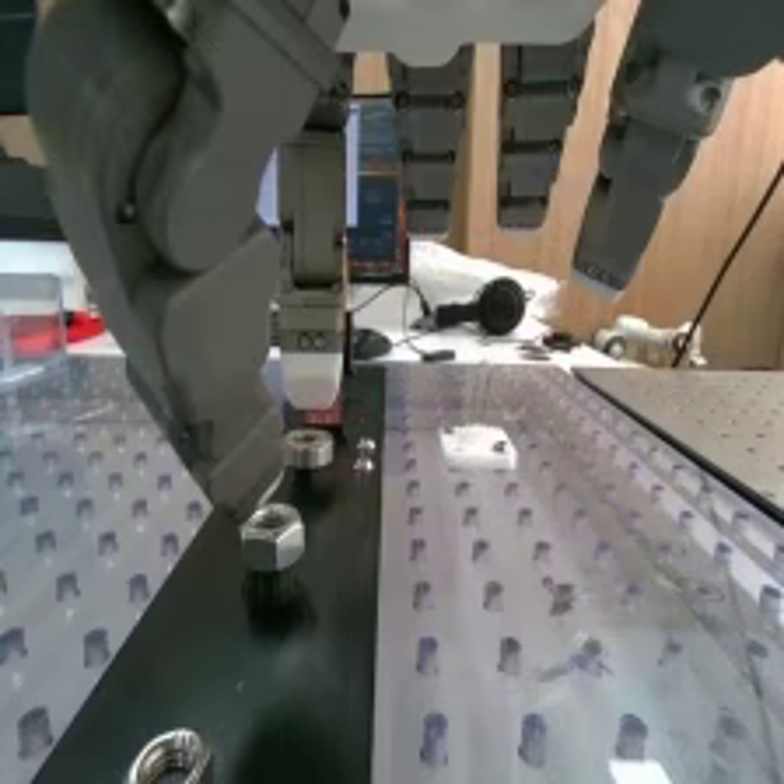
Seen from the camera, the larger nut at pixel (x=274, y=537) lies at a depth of 6 in.
